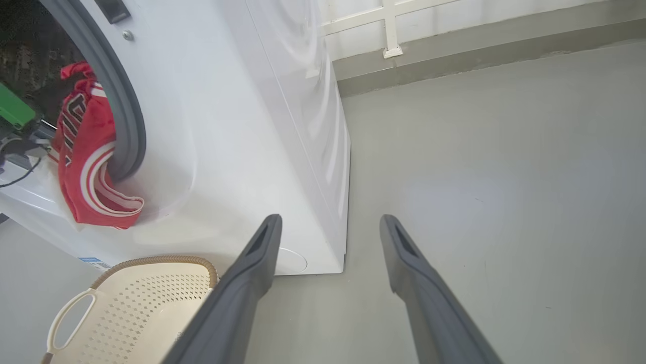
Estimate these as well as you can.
Checking: how far is the red jersey seen at (85, 152) from my camera right now? I need it in mm. Leave out the unit. Answer: 289
If I drew a straight line from the low wall ledge seen at (479, 45) to the red jersey seen at (85, 152), how long would it be? I need it in mm. Leave out the unit. Answer: 1039
Checking: how far is the spot at (113, 307) from the white washing machine seen at (243, 126)? I need it in mm. Leave out the unit. Answer: 494
Checking: how far is the spot at (77, 311) from my camera right now? I need it in mm. Leave out the unit. Answer: 433
Distance of the grey gasket seen at (119, 110) from the lens? I need it in mm. Leave out the unit. Answer: 256
Say which is more distant from the camera: the white washing machine seen at (243, 126) or the spot at (327, 74). Answer: spot at (327, 74)
Which is closer: the spot at (163, 255), the low wall ledge seen at (479, 45)? Answer: spot at (163, 255)
